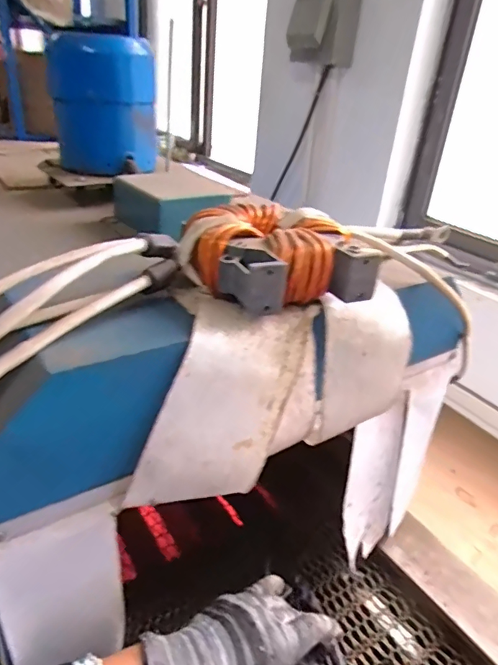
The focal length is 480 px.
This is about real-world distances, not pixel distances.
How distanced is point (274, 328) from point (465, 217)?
44.78 inches

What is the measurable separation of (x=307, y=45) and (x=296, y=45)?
0.121 ft

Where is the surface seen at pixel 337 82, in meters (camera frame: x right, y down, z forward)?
(0.256, -0.722, 1.380)

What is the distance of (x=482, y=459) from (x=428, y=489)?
0.197m

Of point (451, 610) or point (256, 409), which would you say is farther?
point (451, 610)

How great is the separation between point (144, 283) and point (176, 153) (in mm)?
2540

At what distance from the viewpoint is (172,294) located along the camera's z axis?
33.9 centimetres

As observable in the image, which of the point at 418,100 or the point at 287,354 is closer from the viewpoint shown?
the point at 287,354

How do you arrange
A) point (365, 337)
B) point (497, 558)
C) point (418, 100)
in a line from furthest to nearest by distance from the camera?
point (418, 100) > point (497, 558) > point (365, 337)

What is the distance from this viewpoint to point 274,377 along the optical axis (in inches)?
12.43

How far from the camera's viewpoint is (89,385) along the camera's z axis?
0.265 metres

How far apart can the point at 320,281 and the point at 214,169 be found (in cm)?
197.8

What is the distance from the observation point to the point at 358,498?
47.9 cm

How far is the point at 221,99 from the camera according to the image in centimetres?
258.7

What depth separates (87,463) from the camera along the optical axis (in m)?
0.289

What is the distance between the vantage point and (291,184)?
1.585m

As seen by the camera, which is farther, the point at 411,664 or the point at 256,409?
the point at 411,664

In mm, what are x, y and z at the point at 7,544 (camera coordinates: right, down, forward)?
(-139, 122, 275)

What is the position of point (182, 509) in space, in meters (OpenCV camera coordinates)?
(-0.084, 0.224, 0.605)

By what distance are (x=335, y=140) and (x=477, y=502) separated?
3.613ft

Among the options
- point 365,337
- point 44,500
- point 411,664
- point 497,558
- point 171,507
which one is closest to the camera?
point 44,500

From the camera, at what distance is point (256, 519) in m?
0.593

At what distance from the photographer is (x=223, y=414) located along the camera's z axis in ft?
0.986
